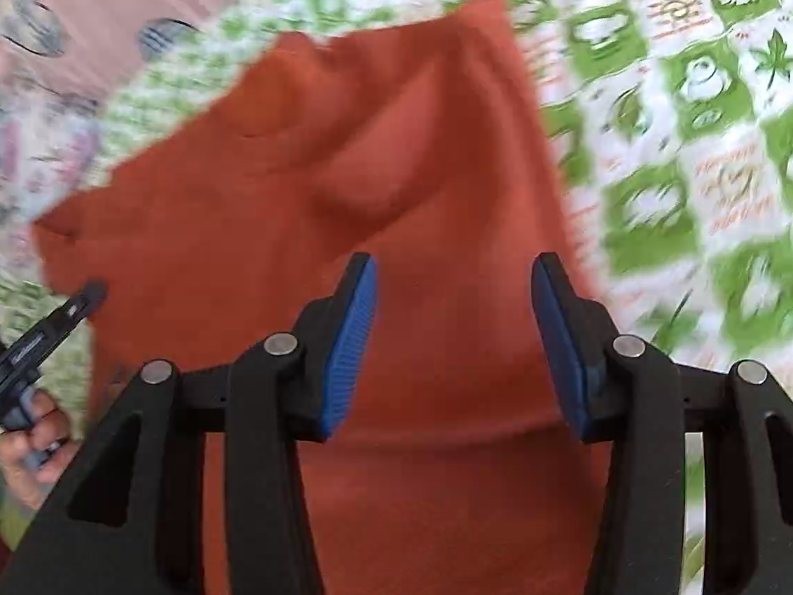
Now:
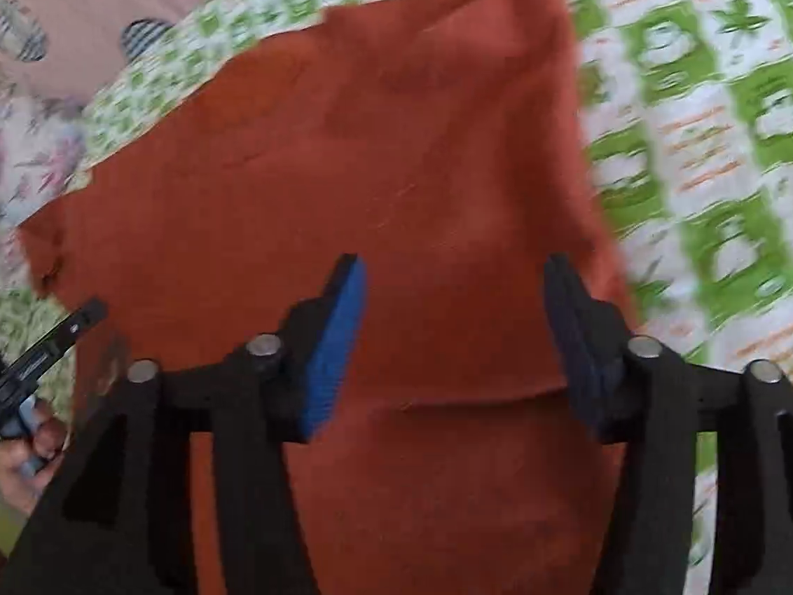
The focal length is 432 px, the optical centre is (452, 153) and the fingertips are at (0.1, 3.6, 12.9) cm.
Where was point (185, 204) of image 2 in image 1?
[201, 210]
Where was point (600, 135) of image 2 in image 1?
[637, 168]
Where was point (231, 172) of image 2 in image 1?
[250, 180]
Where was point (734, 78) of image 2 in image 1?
[768, 118]
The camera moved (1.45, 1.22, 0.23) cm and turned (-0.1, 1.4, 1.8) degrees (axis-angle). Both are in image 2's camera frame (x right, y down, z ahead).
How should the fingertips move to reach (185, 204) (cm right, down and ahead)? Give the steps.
In image 1: (201, 210)
Lens distortion: too large to triangulate
Estimated depth: about 29.5 cm
Right of the camera: about -21.2 cm
Down from the camera: about 4.0 cm
From the fingertips = (right, down, depth) - fingertips = (-21.2, 4.0, 29.5) - (0.1, 3.6, 12.9) = (-21.3, 0.4, 16.6) cm
Between the fingers? no
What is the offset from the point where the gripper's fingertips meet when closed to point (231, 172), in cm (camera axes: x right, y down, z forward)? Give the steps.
In image 1: (250, 180)
Lens distortion: too large to triangulate
Estimated depth: about 28.7 cm
Right of the camera: about -16.2 cm
Down from the camera: about 1.4 cm
From the fingertips = (right, down, depth) - fingertips = (-16.2, 1.4, 28.7) - (0.1, 3.6, 12.9) = (-16.3, -2.2, 15.8) cm
Between the fingers? no
